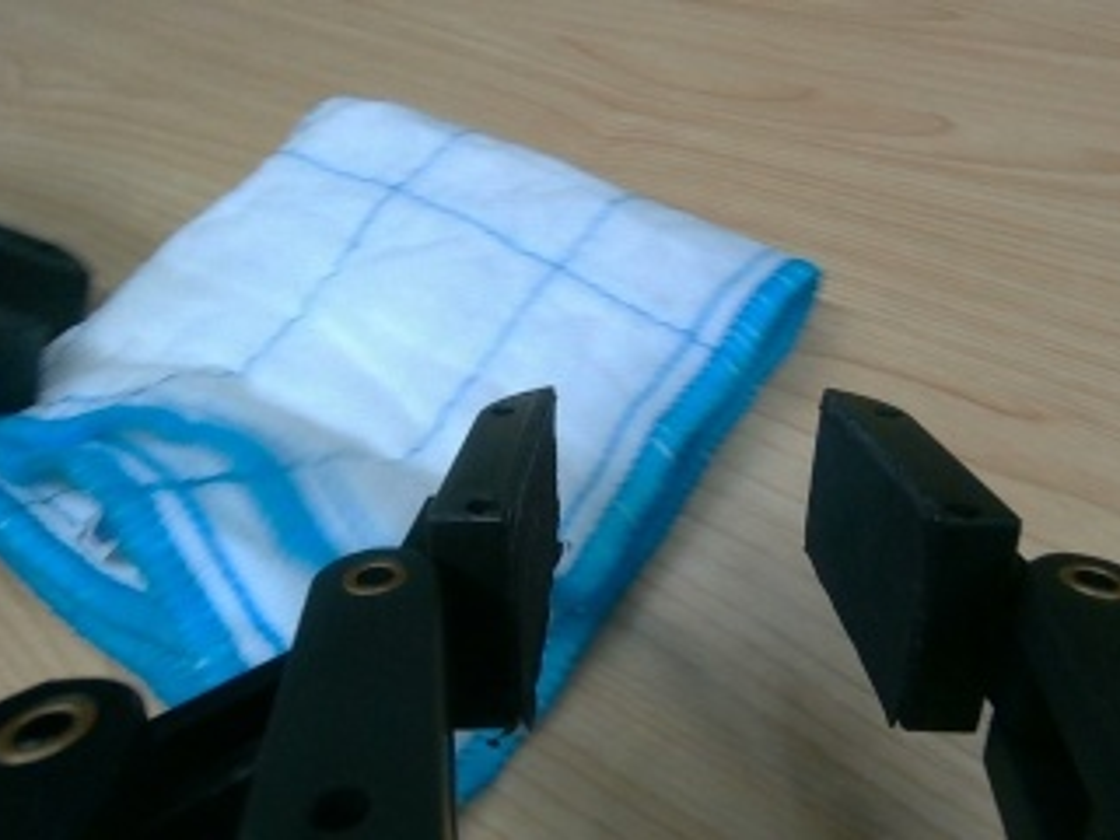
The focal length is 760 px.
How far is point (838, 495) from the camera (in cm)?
9.1
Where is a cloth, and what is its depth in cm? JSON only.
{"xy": [418, 274], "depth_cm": 16.3}
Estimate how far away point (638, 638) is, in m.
0.135
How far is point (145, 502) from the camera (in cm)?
13.9
